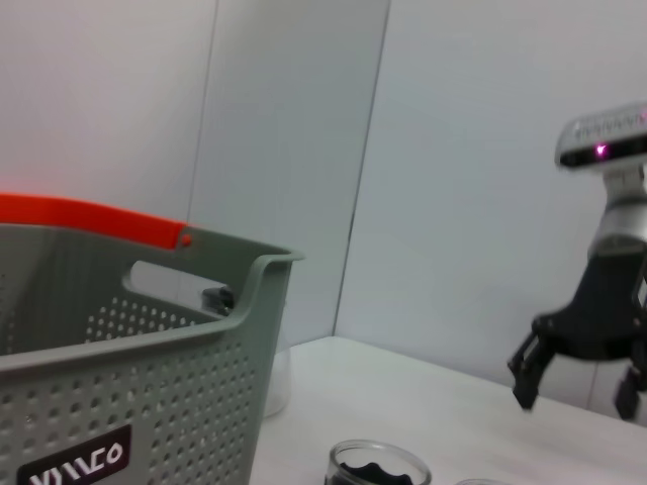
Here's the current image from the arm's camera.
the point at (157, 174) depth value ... 630 mm
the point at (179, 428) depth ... 321 mm
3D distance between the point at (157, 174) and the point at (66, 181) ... 107 mm
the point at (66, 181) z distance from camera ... 539 mm
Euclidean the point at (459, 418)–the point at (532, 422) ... 100 mm
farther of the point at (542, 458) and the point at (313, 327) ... The point at (313, 327)
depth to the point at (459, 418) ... 722 mm
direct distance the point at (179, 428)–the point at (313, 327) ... 658 mm
